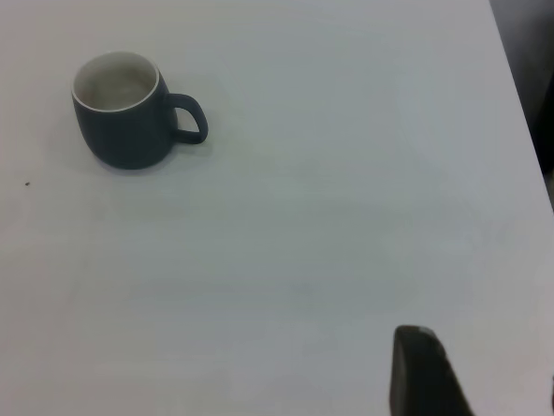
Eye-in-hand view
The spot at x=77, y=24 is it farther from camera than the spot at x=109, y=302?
Yes.
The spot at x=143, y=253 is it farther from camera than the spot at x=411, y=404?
Yes.
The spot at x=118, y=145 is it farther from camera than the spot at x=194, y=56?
No.
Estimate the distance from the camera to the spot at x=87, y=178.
Roughly 57.2 centimeters.
